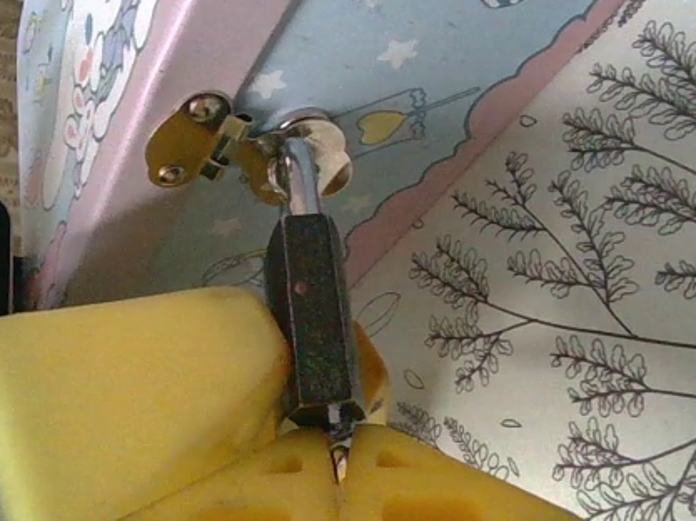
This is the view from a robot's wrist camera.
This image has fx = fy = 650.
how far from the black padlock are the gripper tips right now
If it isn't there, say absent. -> 2.3 centimetres.
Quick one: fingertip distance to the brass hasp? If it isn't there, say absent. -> 5.5 centimetres.
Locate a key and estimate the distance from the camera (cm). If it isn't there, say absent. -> (339, 451), 8.3 centimetres
